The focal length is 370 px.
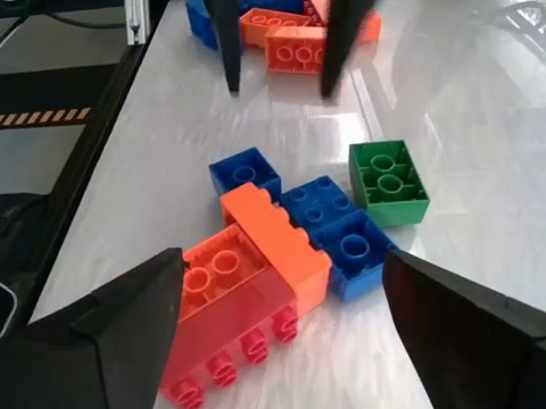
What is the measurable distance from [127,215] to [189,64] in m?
0.181

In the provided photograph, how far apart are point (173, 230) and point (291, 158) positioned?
3.60 inches

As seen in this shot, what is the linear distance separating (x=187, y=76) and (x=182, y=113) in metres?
0.055

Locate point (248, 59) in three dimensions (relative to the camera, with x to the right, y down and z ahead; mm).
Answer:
(-23, -134, 339)

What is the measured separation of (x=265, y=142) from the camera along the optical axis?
0.261 m

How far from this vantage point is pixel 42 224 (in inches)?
8.58

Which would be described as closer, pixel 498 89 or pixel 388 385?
pixel 388 385

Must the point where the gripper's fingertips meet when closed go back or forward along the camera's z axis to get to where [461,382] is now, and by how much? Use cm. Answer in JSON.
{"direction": "back", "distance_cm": 3.3}

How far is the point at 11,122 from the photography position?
153.3cm

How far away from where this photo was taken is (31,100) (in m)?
1.631

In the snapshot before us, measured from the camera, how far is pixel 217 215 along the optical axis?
0.221 metres

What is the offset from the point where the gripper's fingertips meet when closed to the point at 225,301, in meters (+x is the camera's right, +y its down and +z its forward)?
(-0.023, 0.022, 0.043)

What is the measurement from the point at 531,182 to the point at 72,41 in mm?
2384

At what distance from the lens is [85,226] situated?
8.69 inches

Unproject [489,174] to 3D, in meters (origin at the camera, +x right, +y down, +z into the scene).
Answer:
(0.130, -0.018, 0.230)

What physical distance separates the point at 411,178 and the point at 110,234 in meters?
0.176

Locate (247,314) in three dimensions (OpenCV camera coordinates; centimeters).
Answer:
(-1.1, 4.4, 14.8)

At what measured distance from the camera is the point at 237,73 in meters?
0.184

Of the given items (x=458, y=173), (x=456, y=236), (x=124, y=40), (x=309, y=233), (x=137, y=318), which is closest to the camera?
(x=137, y=318)

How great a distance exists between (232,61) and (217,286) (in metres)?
0.110

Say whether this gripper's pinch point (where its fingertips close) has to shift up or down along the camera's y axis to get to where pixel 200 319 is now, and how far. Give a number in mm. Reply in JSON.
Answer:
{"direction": "down", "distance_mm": 29}

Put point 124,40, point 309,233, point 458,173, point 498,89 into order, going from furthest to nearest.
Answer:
1. point 124,40
2. point 498,89
3. point 458,173
4. point 309,233

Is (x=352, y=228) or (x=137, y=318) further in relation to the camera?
(x=352, y=228)

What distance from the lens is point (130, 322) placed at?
0.215 ft

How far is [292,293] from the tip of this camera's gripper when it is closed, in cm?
4.7

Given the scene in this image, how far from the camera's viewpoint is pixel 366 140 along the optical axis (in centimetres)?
25.7
